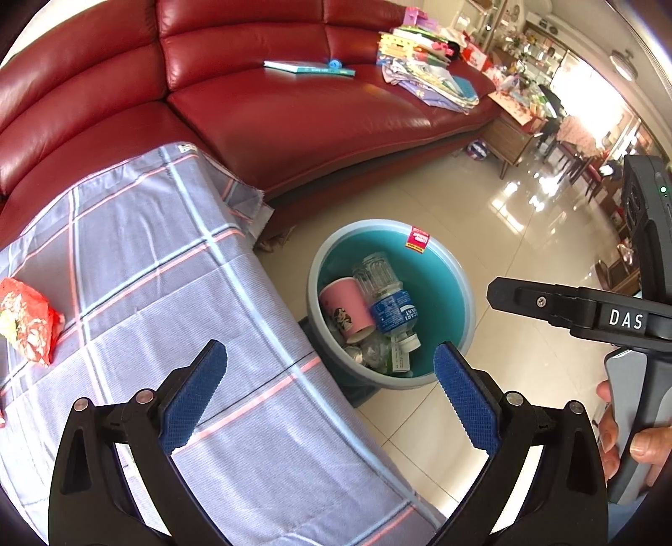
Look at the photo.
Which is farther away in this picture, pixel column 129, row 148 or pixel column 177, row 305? pixel column 129, row 148
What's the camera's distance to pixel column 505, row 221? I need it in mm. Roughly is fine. approx. 1176 mm
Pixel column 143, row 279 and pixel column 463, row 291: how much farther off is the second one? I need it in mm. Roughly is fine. approx. 134 mm
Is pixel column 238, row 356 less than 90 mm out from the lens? no
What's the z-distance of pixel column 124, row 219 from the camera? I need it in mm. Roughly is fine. approx. 229 mm
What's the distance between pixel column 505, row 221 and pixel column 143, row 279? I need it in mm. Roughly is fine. approx. 1545 mm
